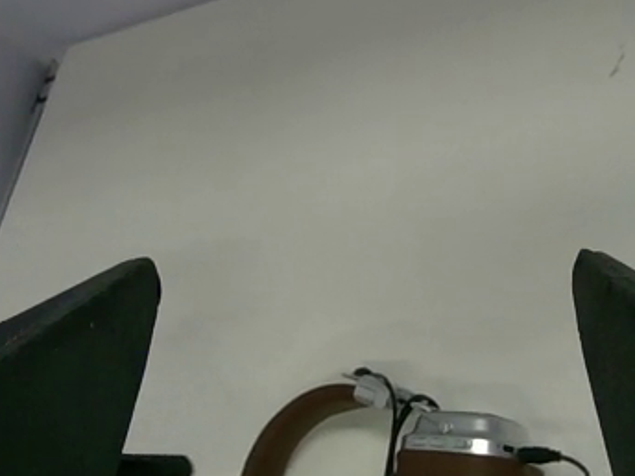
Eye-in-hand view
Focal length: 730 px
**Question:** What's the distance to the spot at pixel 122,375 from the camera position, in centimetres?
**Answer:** 13.7 cm

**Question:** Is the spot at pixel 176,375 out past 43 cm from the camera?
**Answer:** Yes

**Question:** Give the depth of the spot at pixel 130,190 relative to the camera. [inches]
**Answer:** 28.3 in

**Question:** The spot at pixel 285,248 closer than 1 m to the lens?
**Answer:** Yes

